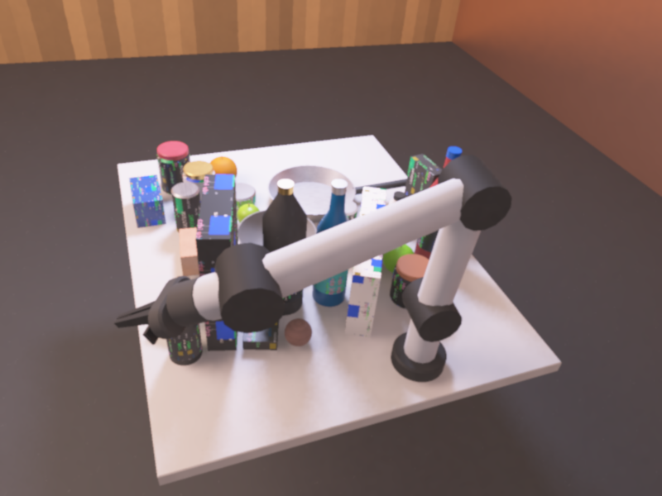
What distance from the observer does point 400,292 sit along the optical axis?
119.9 centimetres

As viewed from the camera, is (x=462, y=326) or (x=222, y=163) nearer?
(x=462, y=326)

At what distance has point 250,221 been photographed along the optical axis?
1350 millimetres

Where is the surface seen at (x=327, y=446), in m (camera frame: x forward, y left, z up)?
(1.673, 0.011, -0.607)

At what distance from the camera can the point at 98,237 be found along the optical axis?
2.35 meters

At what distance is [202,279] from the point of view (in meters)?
0.75

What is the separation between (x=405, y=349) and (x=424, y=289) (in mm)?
174

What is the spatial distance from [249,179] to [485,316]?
30.17 inches

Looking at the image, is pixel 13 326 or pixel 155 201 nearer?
pixel 155 201

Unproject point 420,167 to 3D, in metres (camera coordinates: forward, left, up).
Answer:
(1.363, -0.223, 0.201)

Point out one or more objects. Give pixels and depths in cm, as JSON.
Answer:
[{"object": "box", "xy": [147, 201], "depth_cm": 134.1}, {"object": "ball", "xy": [298, 332], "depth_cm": 108.7}, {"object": "block", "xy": [189, 251], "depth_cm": 123.5}, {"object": "jar", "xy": [171, 164], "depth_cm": 143.0}]

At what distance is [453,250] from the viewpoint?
89.1 centimetres

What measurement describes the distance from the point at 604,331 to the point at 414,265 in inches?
51.98

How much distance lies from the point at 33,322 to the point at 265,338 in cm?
127.3

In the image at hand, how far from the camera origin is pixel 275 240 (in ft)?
3.46

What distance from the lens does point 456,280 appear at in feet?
3.07

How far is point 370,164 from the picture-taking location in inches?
66.83

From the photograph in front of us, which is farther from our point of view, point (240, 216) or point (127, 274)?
point (127, 274)
